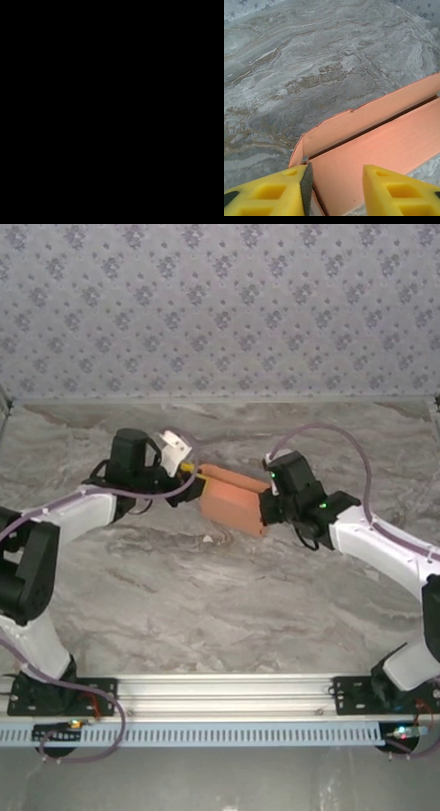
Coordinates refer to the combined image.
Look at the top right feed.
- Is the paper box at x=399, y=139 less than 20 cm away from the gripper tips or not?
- Yes.
